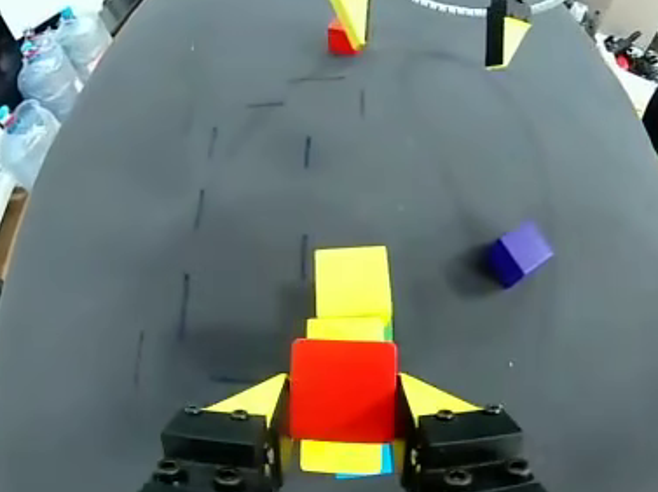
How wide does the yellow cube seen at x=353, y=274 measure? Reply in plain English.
The true width of the yellow cube seen at x=353, y=274 is 30 millimeters.
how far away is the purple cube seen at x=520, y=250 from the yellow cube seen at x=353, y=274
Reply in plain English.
The purple cube seen at x=520, y=250 lies at a distance from the yellow cube seen at x=353, y=274 of about 132 millimeters.
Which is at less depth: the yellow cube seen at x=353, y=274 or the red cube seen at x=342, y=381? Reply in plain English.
Between the yellow cube seen at x=353, y=274 and the red cube seen at x=342, y=381, the one that comes first in depth is the red cube.
